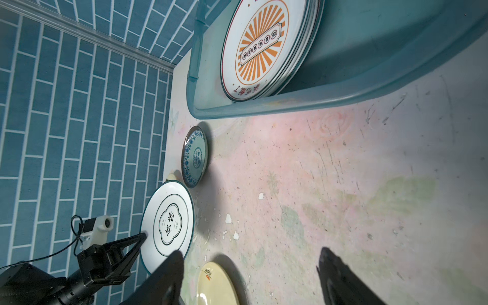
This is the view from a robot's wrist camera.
**Question:** Does moving the plastic bin at x=382, y=41 to the image centre require decreasing its x-coordinate?
**Answer:** Yes

**Question:** If the plastic bin at x=382, y=41 were slid sideways to the nearer side edge of the photo, which edge would it reach, left or right?
**Answer:** Right

